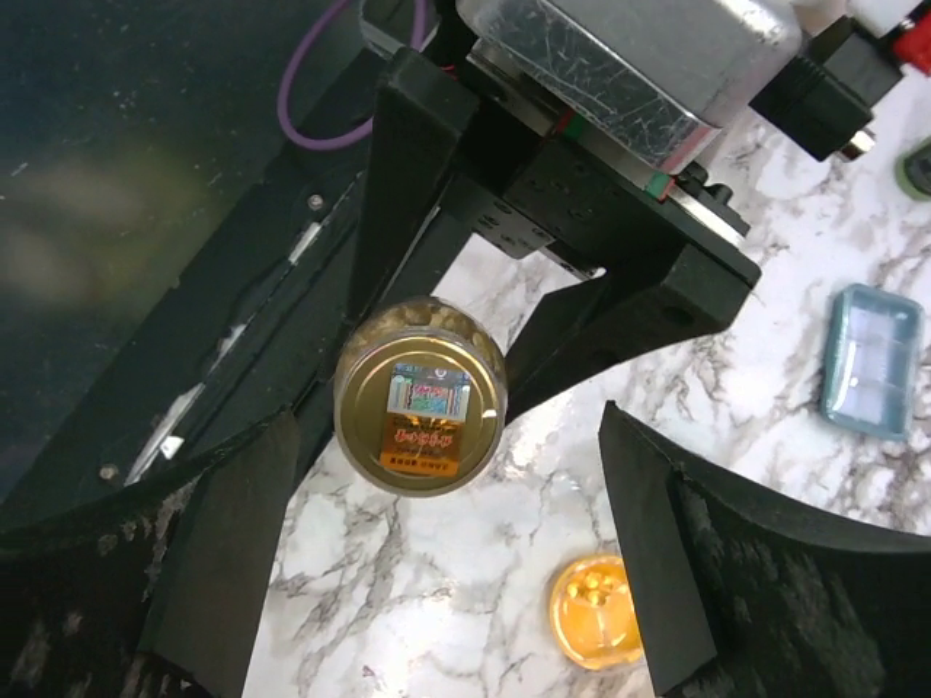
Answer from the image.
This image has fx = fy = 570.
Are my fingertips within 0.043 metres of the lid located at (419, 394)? yes
